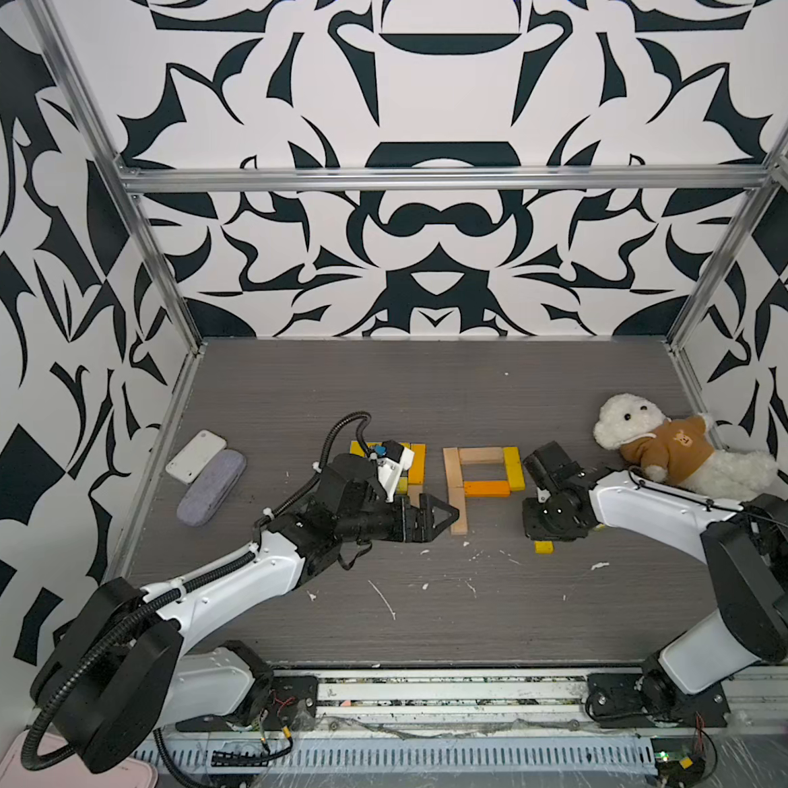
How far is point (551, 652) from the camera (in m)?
0.807
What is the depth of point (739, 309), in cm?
105.7
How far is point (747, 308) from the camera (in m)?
1.034
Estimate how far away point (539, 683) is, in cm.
78.8
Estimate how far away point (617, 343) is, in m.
1.257
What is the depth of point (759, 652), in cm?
47.4
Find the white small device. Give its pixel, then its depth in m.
(189, 464), 0.986 m
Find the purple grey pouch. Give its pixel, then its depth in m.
(203, 498), 0.934 m
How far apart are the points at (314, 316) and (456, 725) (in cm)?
87.8
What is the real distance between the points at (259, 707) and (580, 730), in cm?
45.2
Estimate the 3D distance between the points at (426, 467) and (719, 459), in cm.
55.1
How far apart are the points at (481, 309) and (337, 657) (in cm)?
79.3
